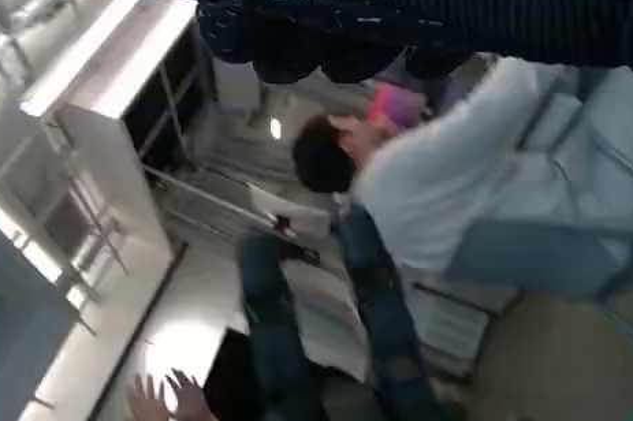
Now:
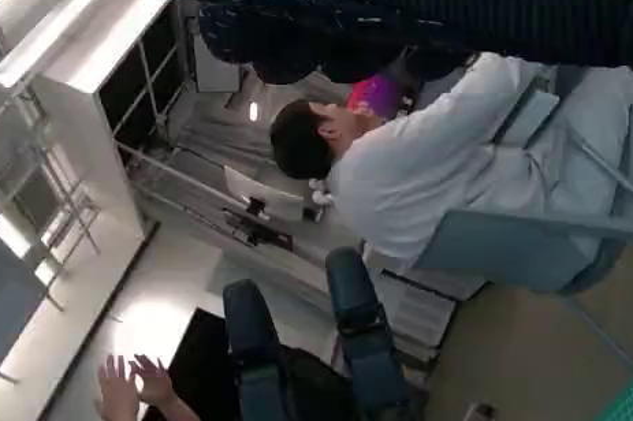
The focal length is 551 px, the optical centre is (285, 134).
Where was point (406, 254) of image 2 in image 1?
[434, 265]
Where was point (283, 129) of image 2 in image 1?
[304, 143]
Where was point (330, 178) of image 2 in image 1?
[352, 190]
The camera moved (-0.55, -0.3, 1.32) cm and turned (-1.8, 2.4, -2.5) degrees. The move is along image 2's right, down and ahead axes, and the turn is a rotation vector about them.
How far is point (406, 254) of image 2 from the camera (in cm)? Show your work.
Same point in image 1: (434, 265)
Lens distortion: small
With the camera's turn undone = (434, 265) rotated by (1.8, -2.4, 2.5) degrees = (403, 251)
Parallax in x = 403 − 406 = -3 px, too small to triangulate
Depth by eye ≈ 133.4 cm
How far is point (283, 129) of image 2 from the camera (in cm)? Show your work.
Same point in image 1: (304, 143)
Lens distortion: small
With the camera's turn undone = (304, 143) rotated by (1.8, -2.4, 2.5) degrees = (281, 126)
Parallax in y = 126 − 129 = -3 px, too small to triangulate
Depth by eye ≈ 146.3 cm
